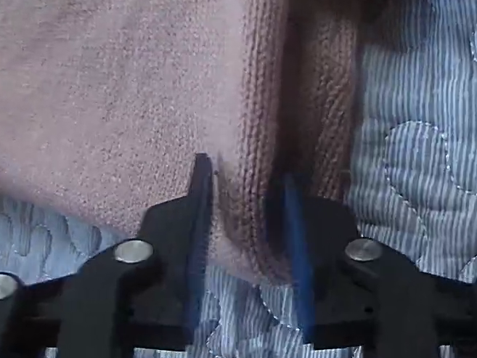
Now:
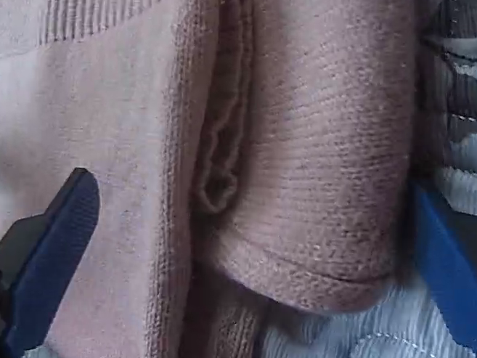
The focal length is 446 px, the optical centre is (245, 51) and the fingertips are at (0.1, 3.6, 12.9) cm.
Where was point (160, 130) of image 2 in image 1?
out of view
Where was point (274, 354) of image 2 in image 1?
[378, 73]
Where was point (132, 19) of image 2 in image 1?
out of view
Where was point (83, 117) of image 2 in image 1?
out of view
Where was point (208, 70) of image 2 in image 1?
out of view
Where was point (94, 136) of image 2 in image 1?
out of view
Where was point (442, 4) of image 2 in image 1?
out of view
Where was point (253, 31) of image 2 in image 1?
out of view
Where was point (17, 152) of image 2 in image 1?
out of view
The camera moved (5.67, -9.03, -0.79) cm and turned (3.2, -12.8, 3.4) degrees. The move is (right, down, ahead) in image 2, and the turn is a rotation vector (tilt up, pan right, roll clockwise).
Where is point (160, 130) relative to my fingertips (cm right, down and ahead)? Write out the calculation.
Same point in image 1: out of view, so can't triangulate
Depth: about 14.0 cm
Right of the camera = (x - centre x) * depth / focal length = (160 - 245) * 14.0 / 446 = -2.7 cm
Down from the camera = (y - centre y) * depth / focal length = (130 - 51) * 14.0 / 446 = 2.5 cm
Offset = (right, down, depth) - fingertips = (-2.7, 2.5, 14.0) - (0.1, 3.6, 12.9) = (-2.8, -1.1, 1.1) cm
Would the fingertips close on that exact spot? maybe
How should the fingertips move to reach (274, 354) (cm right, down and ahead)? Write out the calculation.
Same point in image 1: (378, 73)
Lens distortion: too large to triangulate
Depth: about 12.1 cm
Right of the camera: about 0.9 cm
Down from the camera: about 9.9 cm
Offset = (right, down, depth) - fingertips = (0.9, 9.9, 12.1) - (0.1, 3.6, 12.9) = (0.8, 6.3, -0.8) cm
Would the fingertips close on that exact spot? no
